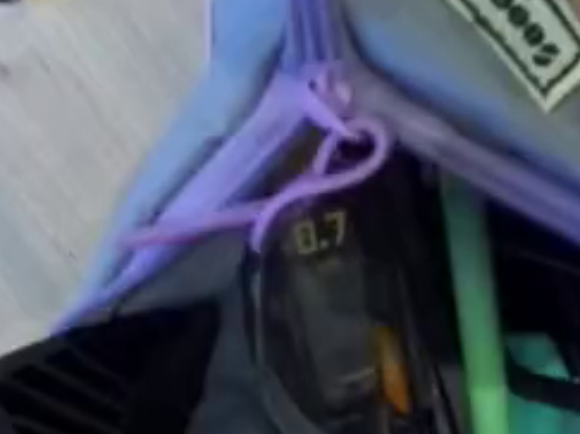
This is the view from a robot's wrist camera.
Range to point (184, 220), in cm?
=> 18.6 centimeters.
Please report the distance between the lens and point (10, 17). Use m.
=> 0.254 meters.
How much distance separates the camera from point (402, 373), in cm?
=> 22.6 centimeters.
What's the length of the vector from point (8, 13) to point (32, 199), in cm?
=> 5.3 centimeters.
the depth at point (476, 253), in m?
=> 0.212 meters.
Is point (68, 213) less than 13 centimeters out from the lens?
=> No.
